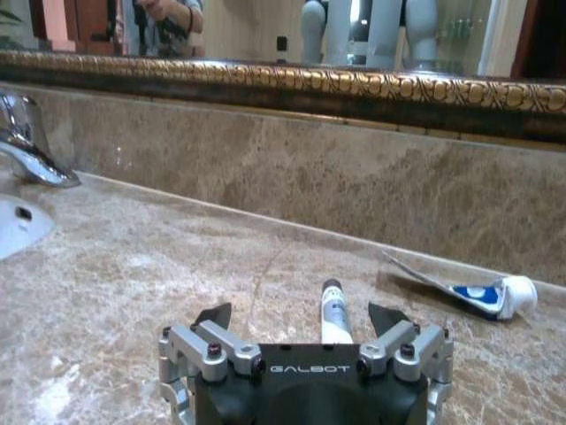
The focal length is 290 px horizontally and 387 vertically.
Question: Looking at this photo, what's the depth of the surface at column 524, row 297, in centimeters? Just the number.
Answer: 28.2

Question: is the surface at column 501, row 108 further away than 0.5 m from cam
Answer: No.

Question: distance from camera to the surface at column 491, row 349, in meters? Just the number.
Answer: 0.260

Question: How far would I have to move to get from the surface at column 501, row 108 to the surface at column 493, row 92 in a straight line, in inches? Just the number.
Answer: 0.7

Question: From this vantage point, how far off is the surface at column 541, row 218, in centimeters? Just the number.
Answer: 34.8

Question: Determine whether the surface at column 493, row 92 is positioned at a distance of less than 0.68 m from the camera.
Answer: Yes.

